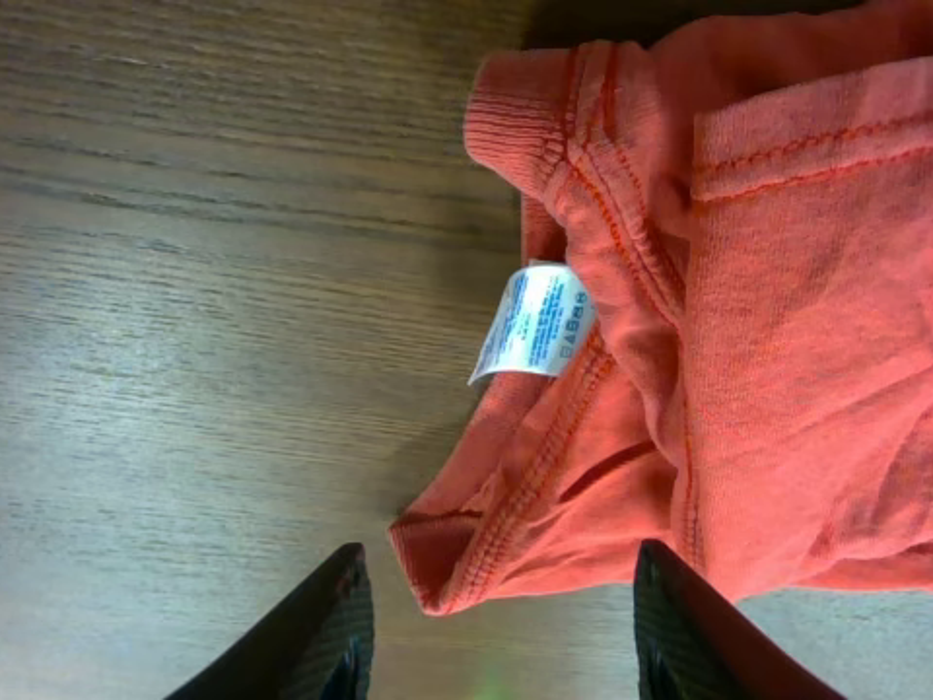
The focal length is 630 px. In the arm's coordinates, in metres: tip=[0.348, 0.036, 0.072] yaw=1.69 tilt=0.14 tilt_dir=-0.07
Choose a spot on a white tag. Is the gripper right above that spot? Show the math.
White tag: pixel (547, 312)
Going straight down, the gripper lands at: (512, 322)
Error right in the image ≈ 0.009 m
Error up in the image ≈ 0.004 m
Image right, in the arm's axes = (cos(yaw), sin(yaw)) = (cos(1.69), sin(1.69)) = (-0.119, 0.993)
Image up, in the arm's axes = (-sin(yaw), cos(yaw)) = (-0.993, -0.119)
Move = error right × image right + error up × image up = 0.009 × (-0.119, 0.993) + 0.004 × (-0.993, -0.119) = (-0.005, 0.008) m
Goal = tip + move = (0.348, 0.036) + (-0.005, 0.008) = (0.343, 0.044) m
Length of the move = √((-0.005)² + 0.008²) = 0.009 m
Lined up (within 0.02 m)? 0.009 < 0.02, so yes
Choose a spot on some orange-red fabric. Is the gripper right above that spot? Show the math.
Orange-red fabric: pixel (823, 185)
Going straight down, the gripper lands at: (512, 322)
Error right in the image ≈ 0.053 m
Error up in the image ≈ 0.046 m
Image right, in the arm's axes = (cos(yaw), sin(yaw)) = (cos(1.69), sin(1.69)) = (-0.119, 0.993)
Image up, in the arm's axes = (-sin(yaw), cos(yaw)) = (-0.993, -0.119)
Move = error right × image right + error up × image up = 0.053 × (-0.119, 0.993) + 0.046 × (-0.993, -0.119) = (-0.052, 0.047) m
Goal = tip + move = (0.348, 0.036) + (-0.052, 0.047) = (0.296, 0.083) m
Length of the move = √((-0.052)² + 0.047²) = 0.070 m
Lined up (within 0.02 m)? 0.070 ≥ 0.02, so no
